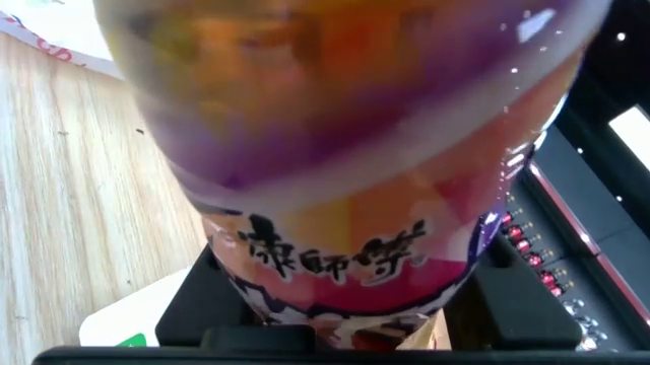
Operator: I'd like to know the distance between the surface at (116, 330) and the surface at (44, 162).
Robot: The distance is about 10.1 centimetres.
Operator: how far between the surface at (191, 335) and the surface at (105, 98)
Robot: I'd say 23.1 centimetres.
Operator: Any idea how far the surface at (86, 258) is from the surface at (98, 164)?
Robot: Looks like 6.3 centimetres.
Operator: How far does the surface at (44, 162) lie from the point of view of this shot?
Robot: Estimated at 16.7 centimetres.
